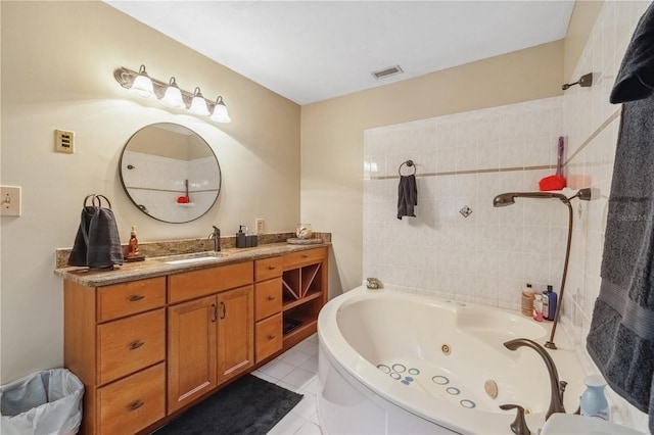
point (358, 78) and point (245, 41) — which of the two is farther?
point (358, 78)

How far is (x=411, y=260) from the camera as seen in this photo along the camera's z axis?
7.80 feet

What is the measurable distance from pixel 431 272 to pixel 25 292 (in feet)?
8.32

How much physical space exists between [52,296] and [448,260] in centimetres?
254

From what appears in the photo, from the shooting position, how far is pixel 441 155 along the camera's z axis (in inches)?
88.0

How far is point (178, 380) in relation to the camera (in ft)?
5.04

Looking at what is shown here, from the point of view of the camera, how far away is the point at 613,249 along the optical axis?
1.77 ft

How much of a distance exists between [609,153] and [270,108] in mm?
2503

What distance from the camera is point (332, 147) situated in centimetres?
287

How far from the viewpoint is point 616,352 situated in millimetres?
439

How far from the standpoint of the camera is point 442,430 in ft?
2.97

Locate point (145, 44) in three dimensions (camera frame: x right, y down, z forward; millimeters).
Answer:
(-1196, -1142, 1805)

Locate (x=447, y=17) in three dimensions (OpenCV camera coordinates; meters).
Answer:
(0.75, -1.24, 1.71)

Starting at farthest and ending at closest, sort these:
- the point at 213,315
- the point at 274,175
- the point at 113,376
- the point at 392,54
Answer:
1. the point at 274,175
2. the point at 392,54
3. the point at 213,315
4. the point at 113,376

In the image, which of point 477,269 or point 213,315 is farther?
point 477,269

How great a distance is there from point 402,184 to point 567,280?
1.24 meters

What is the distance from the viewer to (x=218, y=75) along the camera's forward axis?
7.38 ft

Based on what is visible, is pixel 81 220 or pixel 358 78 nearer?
pixel 81 220

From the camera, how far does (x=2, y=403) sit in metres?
1.24

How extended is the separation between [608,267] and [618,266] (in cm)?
3

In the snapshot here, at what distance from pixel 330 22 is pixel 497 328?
230 centimetres

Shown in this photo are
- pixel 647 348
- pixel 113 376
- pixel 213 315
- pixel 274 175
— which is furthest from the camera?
pixel 274 175

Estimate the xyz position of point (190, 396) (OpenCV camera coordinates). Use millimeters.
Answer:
(-793, 1042, 1591)
